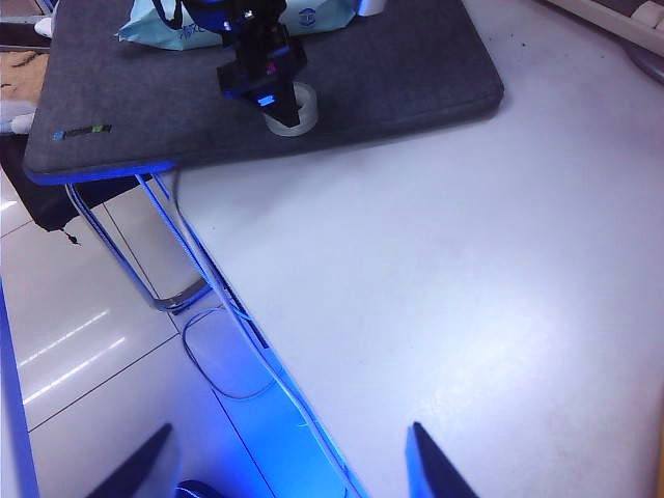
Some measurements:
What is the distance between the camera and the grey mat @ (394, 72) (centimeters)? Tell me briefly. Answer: In camera coordinates, the grey mat @ (394, 72) has a depth of 42.0 centimeters.
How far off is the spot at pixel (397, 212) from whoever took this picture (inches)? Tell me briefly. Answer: In this image, the depth of the spot at pixel (397, 212) is roughly 14.4 inches.
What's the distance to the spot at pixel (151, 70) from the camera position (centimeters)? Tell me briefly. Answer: In camera coordinates, the spot at pixel (151, 70) has a depth of 43.4 centimeters.
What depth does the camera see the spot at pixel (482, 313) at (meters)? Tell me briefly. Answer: The range from the camera to the spot at pixel (482, 313) is 0.315 meters.
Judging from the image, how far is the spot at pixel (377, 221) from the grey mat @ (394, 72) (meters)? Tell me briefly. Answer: Going straight from the spot at pixel (377, 221) to the grey mat @ (394, 72) covers 0.149 meters.
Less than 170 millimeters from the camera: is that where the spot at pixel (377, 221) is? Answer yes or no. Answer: no
